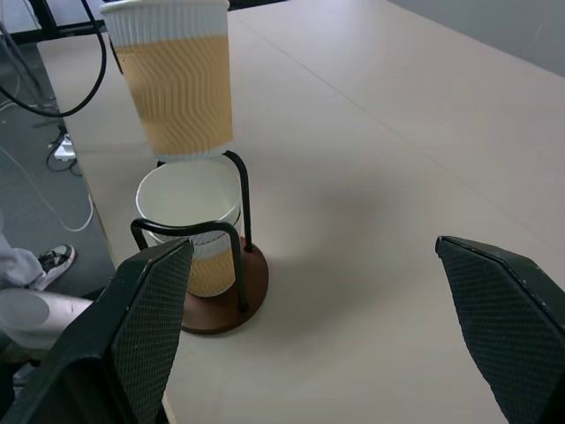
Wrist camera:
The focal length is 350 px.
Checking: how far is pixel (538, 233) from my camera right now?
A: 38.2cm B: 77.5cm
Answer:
A
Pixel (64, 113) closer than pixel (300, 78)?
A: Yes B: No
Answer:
A
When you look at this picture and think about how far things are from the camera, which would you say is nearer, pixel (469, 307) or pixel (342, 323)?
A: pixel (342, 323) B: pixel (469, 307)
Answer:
B
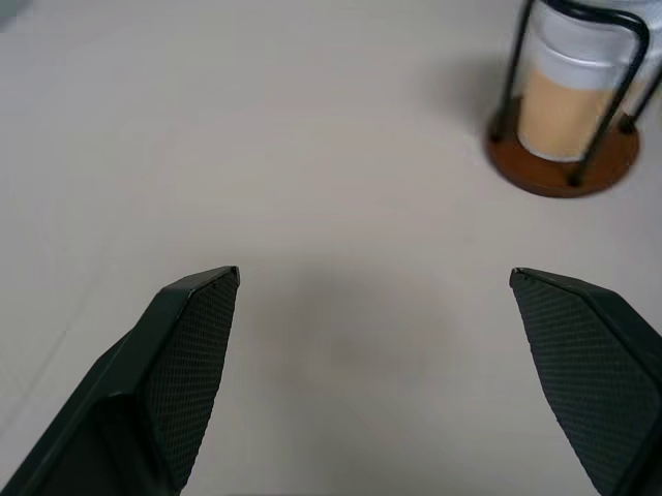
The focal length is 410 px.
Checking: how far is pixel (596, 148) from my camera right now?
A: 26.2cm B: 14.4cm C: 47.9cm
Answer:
A
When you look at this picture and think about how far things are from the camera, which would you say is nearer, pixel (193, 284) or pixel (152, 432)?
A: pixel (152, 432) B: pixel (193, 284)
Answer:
A
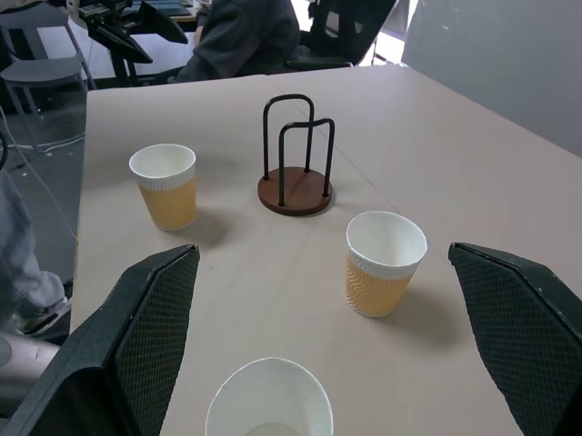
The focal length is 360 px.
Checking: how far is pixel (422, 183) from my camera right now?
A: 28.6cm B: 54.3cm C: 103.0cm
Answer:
B
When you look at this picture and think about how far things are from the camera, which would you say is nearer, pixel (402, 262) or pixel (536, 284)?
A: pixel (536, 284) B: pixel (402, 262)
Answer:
A
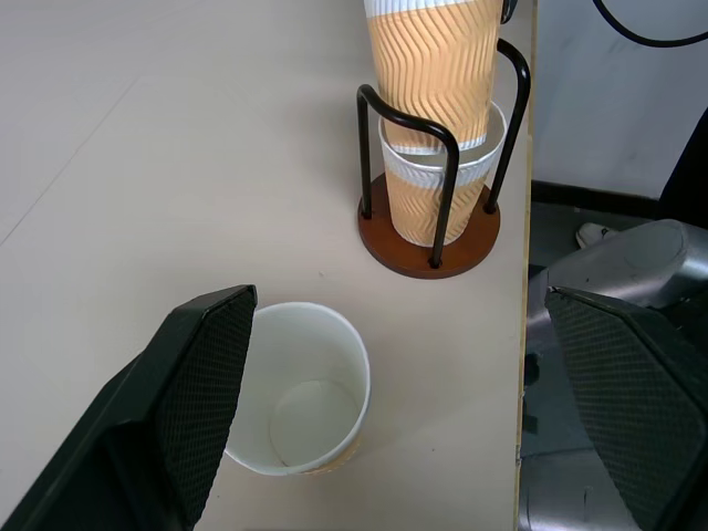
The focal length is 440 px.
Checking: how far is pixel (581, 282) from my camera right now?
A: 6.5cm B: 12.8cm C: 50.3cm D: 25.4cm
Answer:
C
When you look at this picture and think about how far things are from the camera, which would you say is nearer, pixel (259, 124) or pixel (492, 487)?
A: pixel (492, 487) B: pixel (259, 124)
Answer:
A
